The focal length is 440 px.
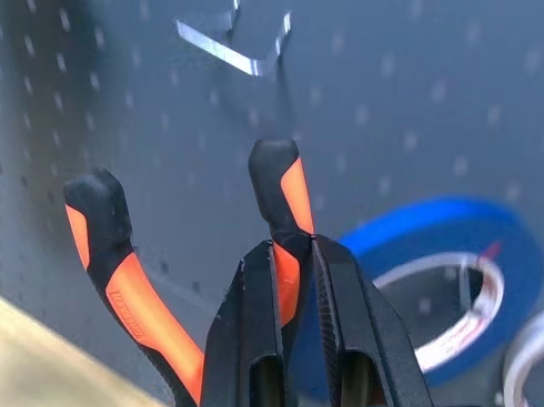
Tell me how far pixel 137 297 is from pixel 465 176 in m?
0.148

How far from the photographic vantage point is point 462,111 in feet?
0.609

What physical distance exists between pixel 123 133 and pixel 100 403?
8.46 inches

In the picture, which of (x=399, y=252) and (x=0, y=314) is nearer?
(x=399, y=252)

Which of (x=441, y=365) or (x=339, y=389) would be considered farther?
(x=441, y=365)

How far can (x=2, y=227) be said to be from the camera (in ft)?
1.101

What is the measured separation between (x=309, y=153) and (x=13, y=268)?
0.884 feet

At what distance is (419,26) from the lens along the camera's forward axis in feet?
0.607

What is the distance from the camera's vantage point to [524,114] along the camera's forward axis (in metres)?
0.177

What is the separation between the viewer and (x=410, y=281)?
211mm

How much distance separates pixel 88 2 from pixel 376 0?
0.162 meters

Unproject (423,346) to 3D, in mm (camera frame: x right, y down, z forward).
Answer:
(76, 72, 214)

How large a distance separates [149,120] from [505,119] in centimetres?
18.1

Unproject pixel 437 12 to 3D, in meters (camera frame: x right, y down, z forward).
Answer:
(0.067, -0.077, 0.181)

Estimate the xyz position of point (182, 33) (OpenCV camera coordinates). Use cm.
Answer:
(-4.6, -8.8, 23.0)

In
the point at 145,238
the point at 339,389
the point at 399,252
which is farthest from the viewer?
the point at 145,238

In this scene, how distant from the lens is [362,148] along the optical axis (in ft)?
0.677

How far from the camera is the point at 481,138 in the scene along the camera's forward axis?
0.185 metres

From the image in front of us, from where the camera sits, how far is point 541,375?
0.637ft

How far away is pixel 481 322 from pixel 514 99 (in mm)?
98

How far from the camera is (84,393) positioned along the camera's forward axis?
333 mm

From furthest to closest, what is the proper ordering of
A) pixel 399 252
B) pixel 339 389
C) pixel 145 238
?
pixel 145 238 → pixel 399 252 → pixel 339 389

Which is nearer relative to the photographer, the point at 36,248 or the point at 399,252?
the point at 399,252
